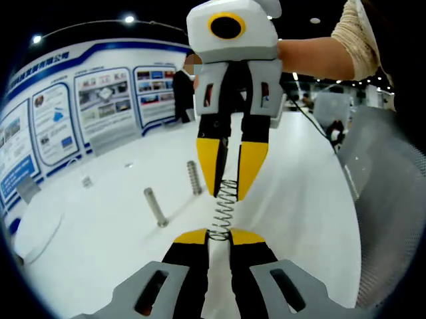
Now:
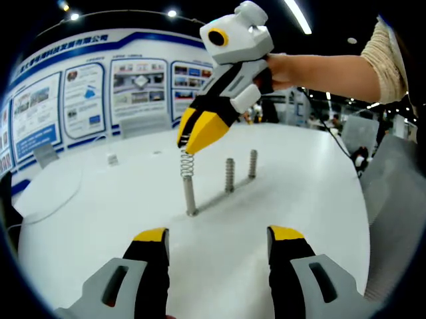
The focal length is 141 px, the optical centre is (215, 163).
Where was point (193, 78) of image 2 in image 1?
[156, 81]
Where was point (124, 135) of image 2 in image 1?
[96, 152]
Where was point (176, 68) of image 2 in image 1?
[139, 73]
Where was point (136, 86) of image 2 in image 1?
[101, 100]
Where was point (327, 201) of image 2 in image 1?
[303, 185]
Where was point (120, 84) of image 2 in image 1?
[85, 100]
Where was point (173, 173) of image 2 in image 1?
[145, 184]
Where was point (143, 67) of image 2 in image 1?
[105, 79]
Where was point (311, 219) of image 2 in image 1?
[286, 208]
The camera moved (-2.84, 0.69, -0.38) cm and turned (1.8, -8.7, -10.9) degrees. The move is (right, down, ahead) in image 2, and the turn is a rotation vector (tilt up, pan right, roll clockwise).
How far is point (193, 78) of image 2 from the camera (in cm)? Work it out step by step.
Same point in image 1: (156, 81)
Lens distortion: too large to triangulate
Estimated depth ≈ 222.2 cm
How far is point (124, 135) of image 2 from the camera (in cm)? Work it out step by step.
Same point in image 1: (96, 152)
Lens distortion: too large to triangulate
Estimated depth ≈ 86.6 cm
